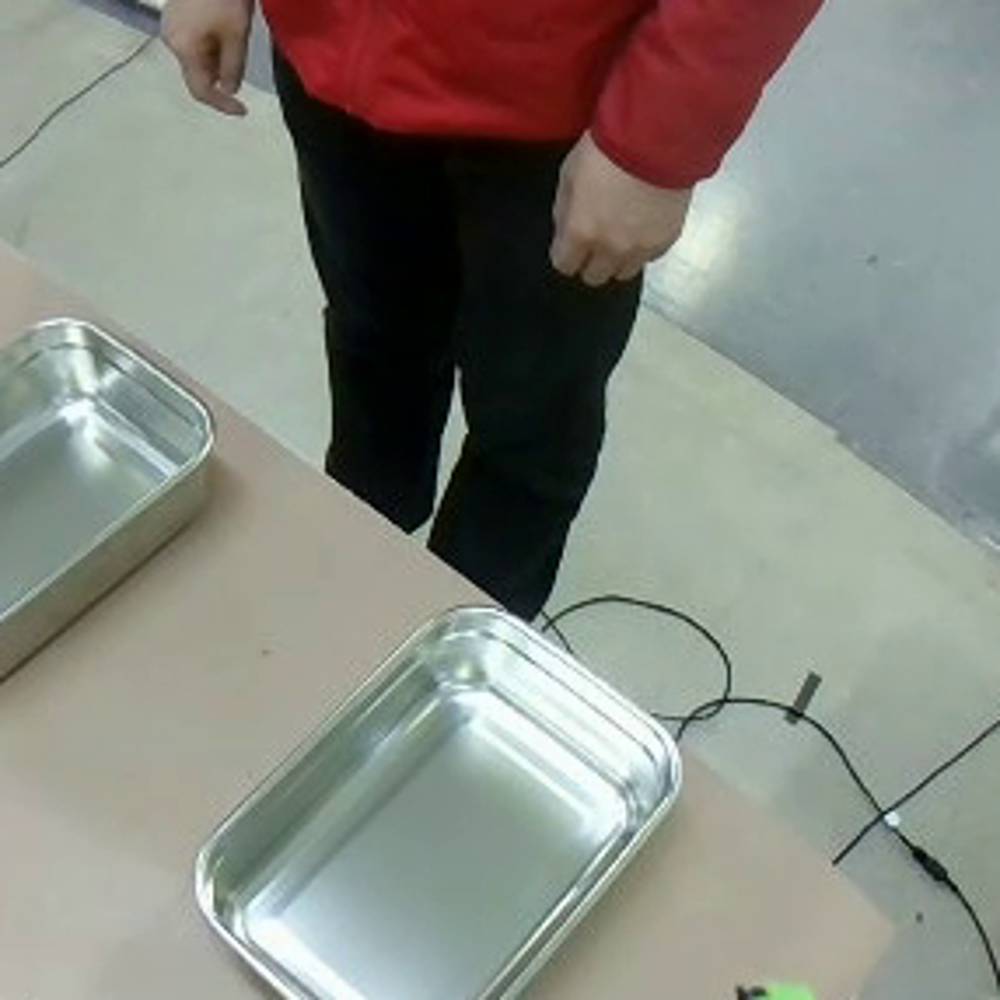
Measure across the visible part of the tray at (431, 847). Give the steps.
Physical span ≈ 13.0 cm
Edges: (332, 721), (557, 946)
Span in pixels = sqrt((557 - 332)^2 + (946 - 721)^2) = 318 px
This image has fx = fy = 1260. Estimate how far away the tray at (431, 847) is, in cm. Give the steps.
Distance from the camera = focal length * physical span / span in pixels = 1260 * 13.0 / 318 = 51.5 cm
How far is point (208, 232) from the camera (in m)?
2.020
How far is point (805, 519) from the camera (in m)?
1.749
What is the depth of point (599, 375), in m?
1.114
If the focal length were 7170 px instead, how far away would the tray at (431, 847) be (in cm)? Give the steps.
Distance from the camera = focal length * physical span / span in pixels = 7170 * 13.0 / 318 = 293.1 cm
